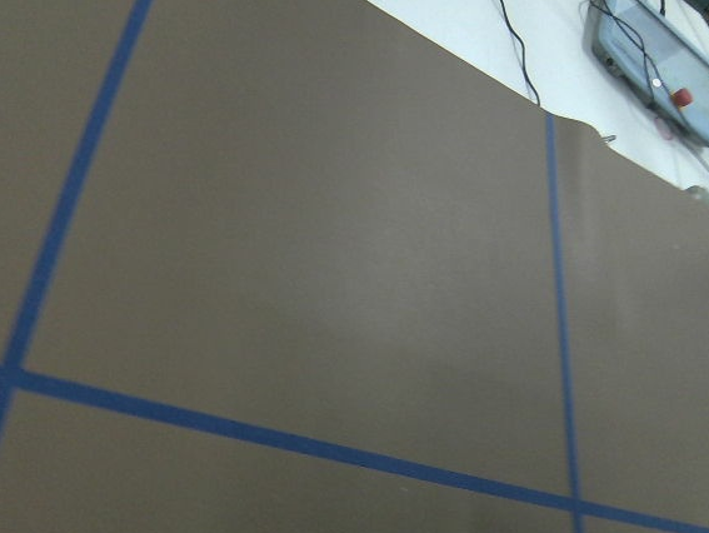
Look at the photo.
point-to-point distance pixel (259,422)–pixel (478,512) (millimeters) = 164
pixel (619,35) range from camera (millimeters) = 937
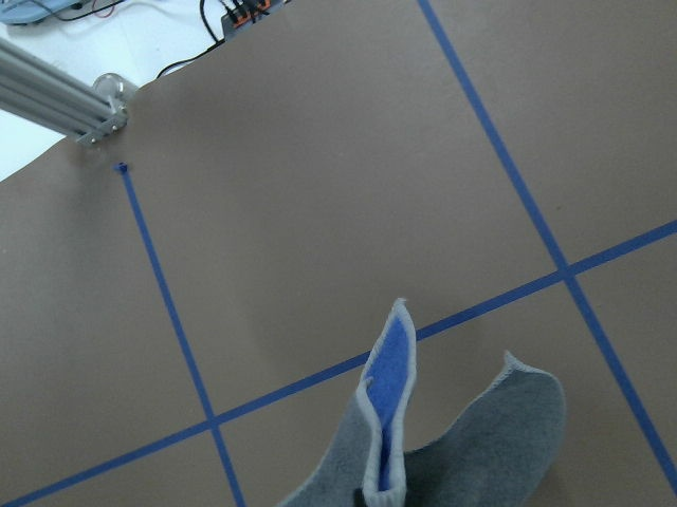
point-to-point distance pixel (141,36)–pixel (328,430) (millimeters) = 640
pixel (328,430) range from camera (millimeters) = 493
